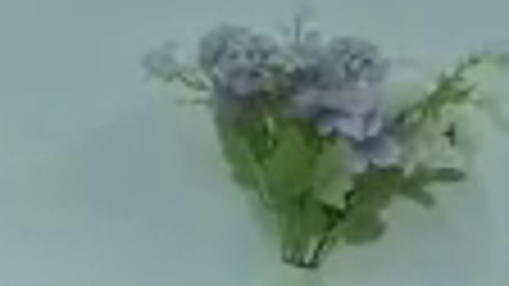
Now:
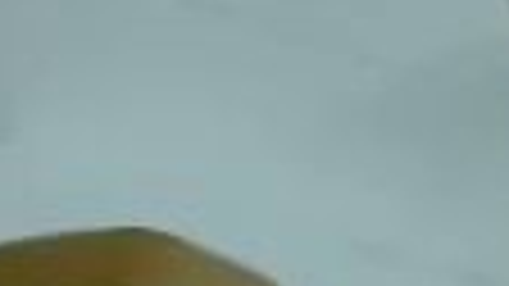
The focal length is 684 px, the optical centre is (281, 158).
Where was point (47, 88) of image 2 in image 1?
out of view
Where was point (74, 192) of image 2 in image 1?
out of view
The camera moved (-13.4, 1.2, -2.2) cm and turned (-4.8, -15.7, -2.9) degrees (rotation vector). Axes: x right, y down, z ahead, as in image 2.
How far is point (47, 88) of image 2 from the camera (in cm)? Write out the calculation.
Same point in image 1: out of view, so can't triangulate
Estimated depth ≈ 72.8 cm
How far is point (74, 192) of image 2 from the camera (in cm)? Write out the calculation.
Same point in image 1: out of view, so can't triangulate
Estimated depth ≈ 60.4 cm
